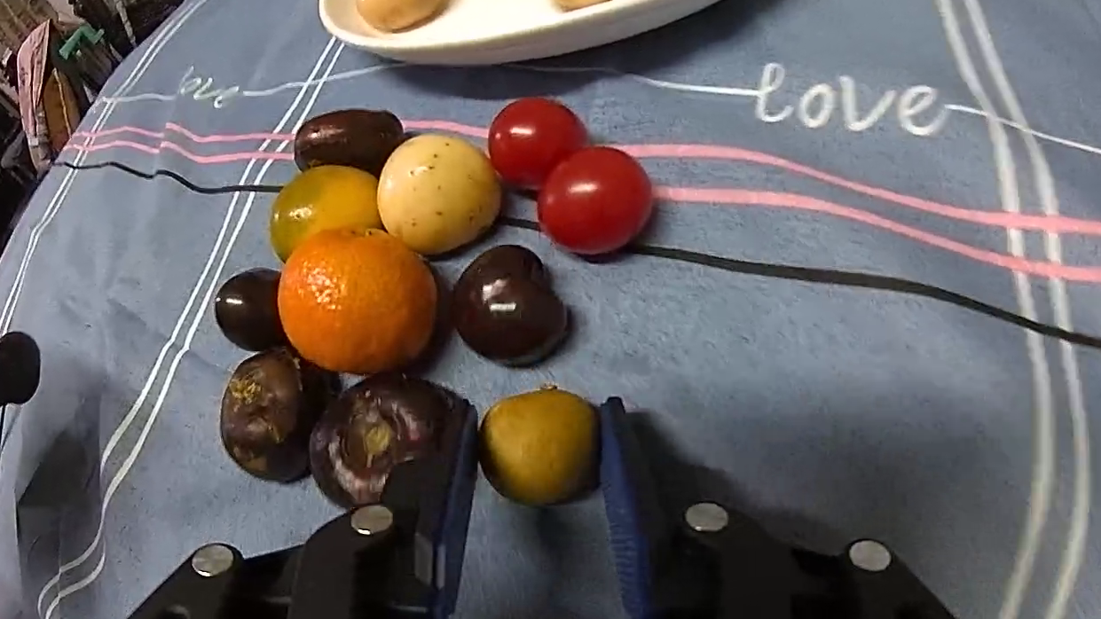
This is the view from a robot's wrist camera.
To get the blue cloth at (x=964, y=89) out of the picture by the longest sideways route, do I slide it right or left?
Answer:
left
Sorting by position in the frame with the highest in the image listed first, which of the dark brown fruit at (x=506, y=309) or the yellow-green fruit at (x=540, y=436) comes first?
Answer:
the dark brown fruit
